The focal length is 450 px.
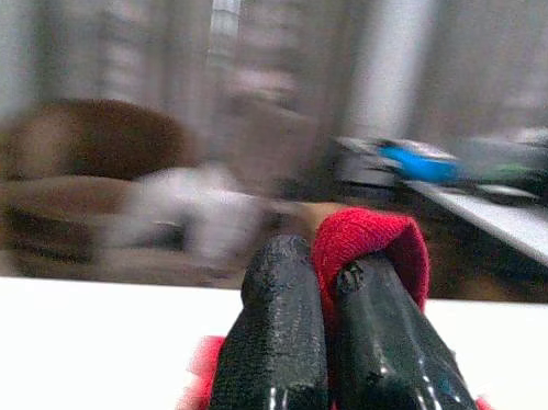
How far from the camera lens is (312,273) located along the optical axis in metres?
0.077

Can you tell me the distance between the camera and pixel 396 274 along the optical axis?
3.24 inches

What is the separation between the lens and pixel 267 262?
0.259ft

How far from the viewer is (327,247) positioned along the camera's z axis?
0.262 ft

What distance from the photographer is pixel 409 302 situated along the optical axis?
69mm

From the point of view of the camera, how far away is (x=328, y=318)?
0.245ft

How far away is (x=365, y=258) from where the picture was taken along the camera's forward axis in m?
0.078

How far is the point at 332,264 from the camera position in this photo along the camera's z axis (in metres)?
0.079

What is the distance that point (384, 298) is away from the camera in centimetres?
6.7

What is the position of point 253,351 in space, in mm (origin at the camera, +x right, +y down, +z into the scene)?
(-3, 20, 62)

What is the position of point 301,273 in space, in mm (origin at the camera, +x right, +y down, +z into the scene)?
(5, 11, 75)

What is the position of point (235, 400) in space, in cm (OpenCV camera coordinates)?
(-0.5, 2.6, 5.8)
